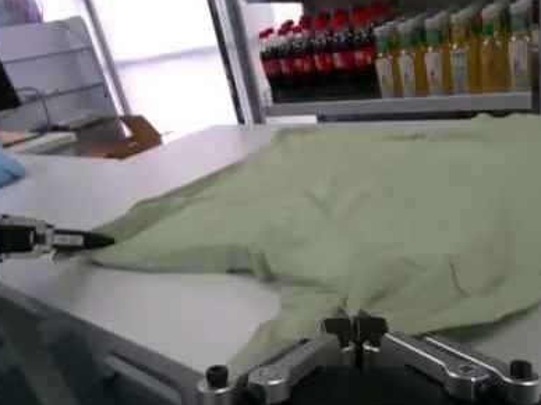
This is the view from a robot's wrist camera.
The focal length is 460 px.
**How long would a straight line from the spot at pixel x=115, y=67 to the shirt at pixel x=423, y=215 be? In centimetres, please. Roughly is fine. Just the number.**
319

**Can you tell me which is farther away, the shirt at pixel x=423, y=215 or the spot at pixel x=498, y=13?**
spot at pixel x=498, y=13

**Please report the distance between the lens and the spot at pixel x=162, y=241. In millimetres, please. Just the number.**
531

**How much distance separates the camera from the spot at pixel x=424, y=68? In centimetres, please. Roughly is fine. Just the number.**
120

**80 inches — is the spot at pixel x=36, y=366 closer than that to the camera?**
Yes

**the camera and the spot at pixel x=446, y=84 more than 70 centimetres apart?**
Yes

